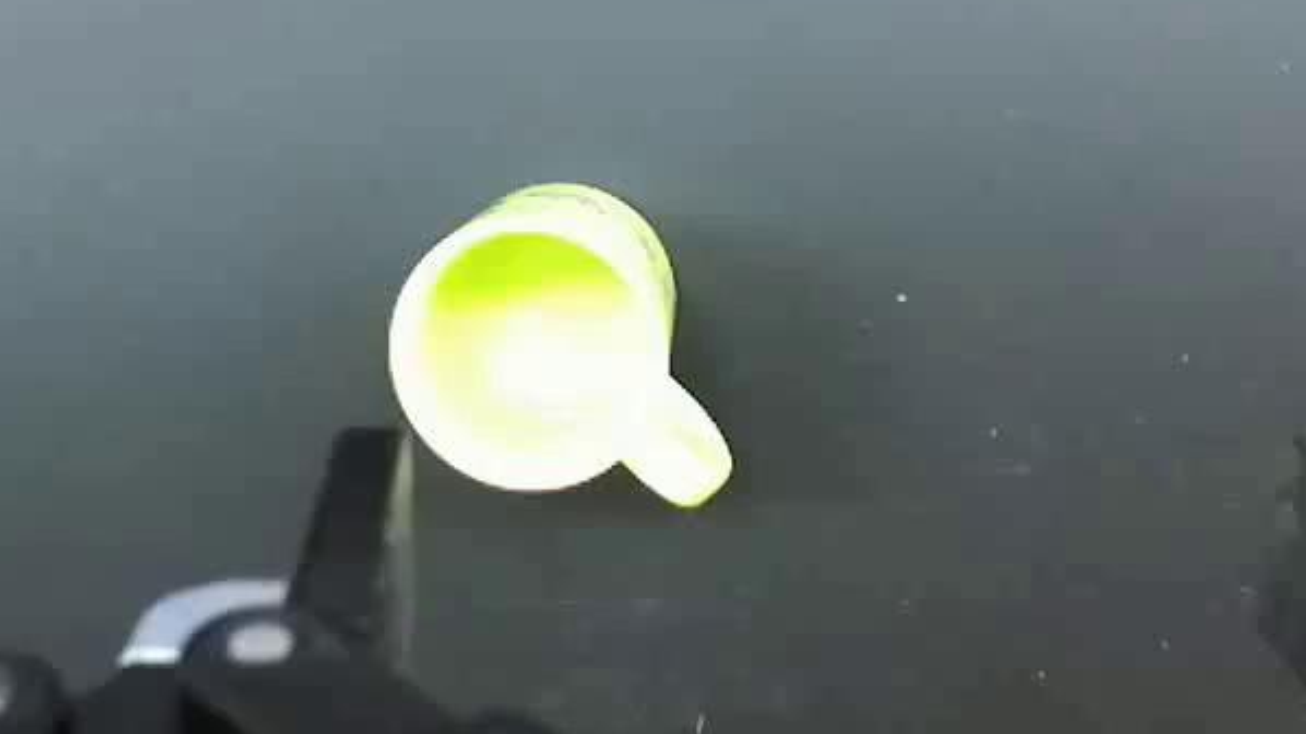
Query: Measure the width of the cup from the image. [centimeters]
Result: Approximately 9 centimeters
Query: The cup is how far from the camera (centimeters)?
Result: Approximately 58 centimeters
